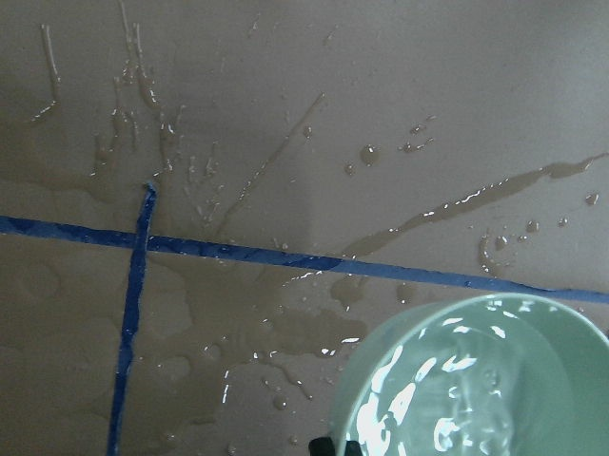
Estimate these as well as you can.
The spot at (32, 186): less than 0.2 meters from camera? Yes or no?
No
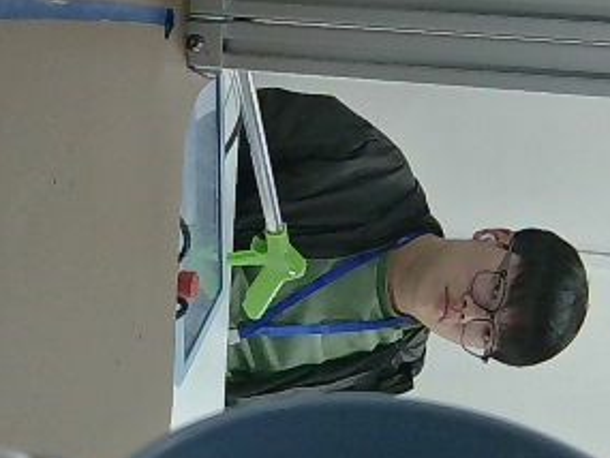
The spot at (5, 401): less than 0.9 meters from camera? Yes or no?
Yes
